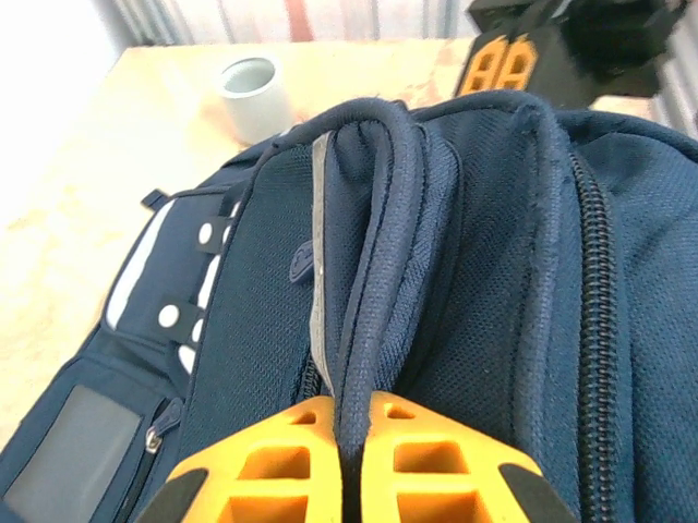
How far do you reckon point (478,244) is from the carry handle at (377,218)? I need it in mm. Approx. 28 mm
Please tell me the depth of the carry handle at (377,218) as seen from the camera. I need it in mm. Approx. 83 mm
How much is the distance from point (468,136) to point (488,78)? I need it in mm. Approx. 145 mm
